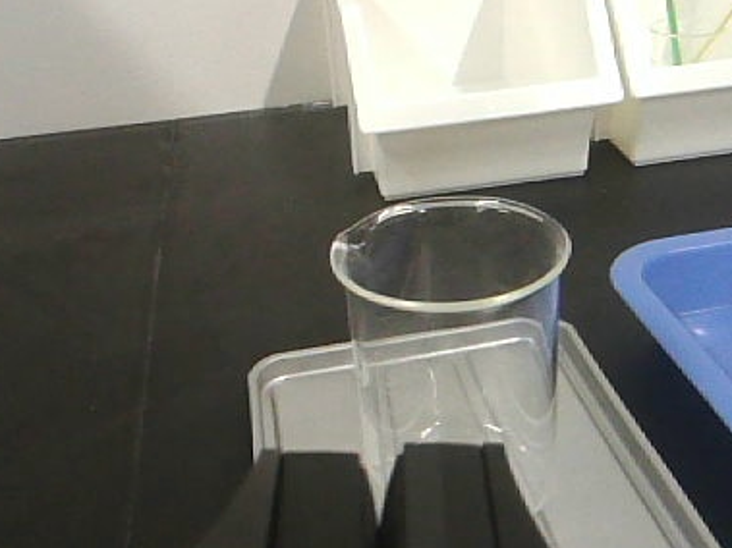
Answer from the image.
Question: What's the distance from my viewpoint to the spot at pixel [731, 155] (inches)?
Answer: I'd estimate 23.4 in.

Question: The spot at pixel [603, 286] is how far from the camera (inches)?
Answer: Roughly 18.3 in from the viewpoint.

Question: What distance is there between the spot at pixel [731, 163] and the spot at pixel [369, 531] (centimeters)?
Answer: Looks like 54.4 cm.

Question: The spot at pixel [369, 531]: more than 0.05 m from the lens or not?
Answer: yes

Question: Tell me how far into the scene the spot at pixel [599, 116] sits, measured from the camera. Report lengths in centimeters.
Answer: It's about 59.9 cm away.

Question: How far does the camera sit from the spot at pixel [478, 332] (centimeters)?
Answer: I'd say 28.5 cm.

